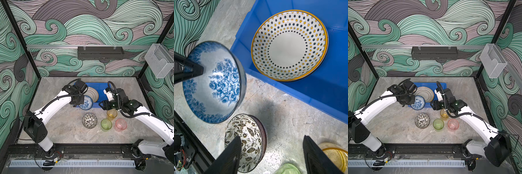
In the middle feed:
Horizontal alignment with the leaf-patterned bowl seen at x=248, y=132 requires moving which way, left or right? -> left
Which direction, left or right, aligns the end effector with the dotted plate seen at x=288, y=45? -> right
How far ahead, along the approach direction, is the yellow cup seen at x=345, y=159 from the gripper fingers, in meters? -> 0.060
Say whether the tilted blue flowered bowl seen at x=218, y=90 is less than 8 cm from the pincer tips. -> no
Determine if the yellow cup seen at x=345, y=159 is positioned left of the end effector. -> no
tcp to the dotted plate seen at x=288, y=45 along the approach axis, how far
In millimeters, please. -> 250
